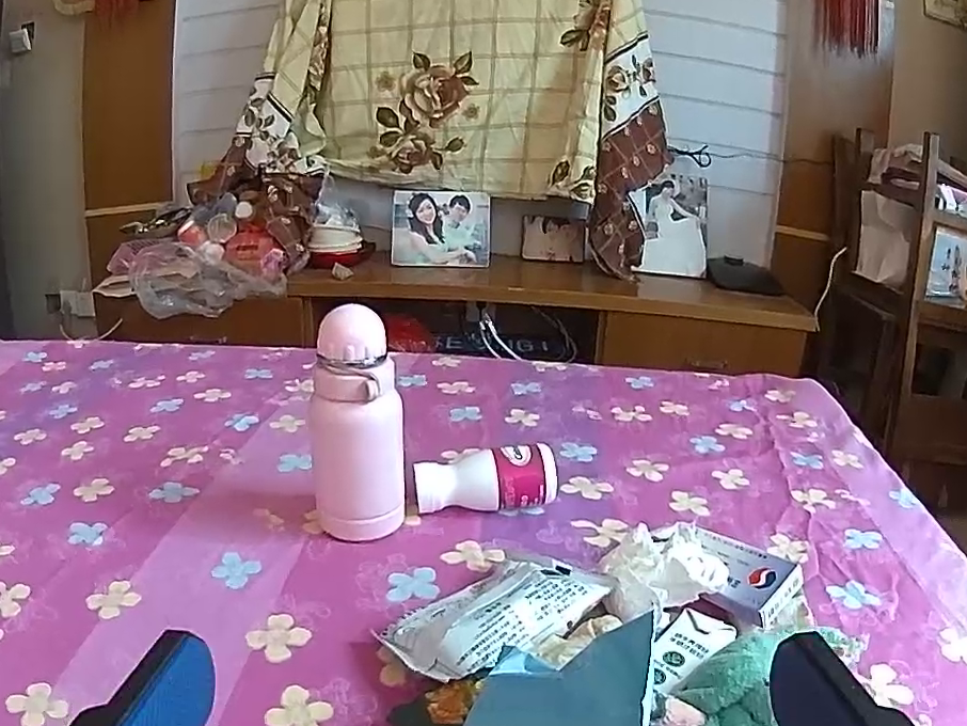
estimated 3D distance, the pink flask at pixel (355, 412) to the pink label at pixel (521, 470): 13.9 cm
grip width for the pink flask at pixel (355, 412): 6.5 cm
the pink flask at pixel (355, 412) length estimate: 17.0 cm
